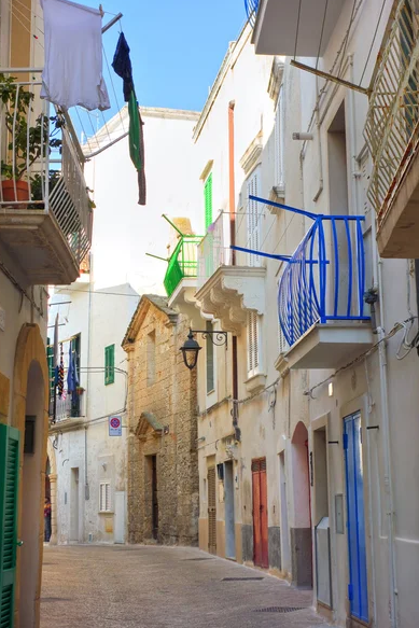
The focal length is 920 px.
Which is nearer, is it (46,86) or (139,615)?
(46,86)

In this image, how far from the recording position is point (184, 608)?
39.5 feet

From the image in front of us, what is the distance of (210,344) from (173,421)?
144 inches

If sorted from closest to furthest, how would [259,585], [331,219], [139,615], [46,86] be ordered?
[46,86] → [331,219] → [139,615] → [259,585]

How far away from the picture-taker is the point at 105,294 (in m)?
33.9

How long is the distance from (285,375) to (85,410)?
19700 mm

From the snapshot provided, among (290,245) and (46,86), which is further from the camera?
(290,245)

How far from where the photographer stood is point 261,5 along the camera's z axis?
10105mm

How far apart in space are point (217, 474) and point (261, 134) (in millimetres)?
8132

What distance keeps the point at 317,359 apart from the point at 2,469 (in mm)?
3468

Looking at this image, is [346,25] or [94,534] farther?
[94,534]

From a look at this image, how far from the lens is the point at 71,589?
1447 cm

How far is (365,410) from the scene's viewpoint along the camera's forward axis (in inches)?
346

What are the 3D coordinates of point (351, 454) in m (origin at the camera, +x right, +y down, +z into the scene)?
(1.48, 1.45, 9.60)

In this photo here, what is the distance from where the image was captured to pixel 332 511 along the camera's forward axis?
1039 cm

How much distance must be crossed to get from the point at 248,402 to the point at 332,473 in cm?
834

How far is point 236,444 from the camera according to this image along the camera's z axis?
19.7 metres

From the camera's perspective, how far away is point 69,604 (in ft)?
40.9

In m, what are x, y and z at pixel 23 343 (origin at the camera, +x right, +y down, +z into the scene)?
(-1.74, 0.27, 8.63)

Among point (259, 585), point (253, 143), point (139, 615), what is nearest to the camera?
point (139, 615)

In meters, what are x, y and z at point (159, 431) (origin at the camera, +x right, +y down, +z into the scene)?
(-1.43, 3.39, 26.70)

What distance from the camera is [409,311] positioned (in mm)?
7417

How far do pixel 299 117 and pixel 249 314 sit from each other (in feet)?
17.2
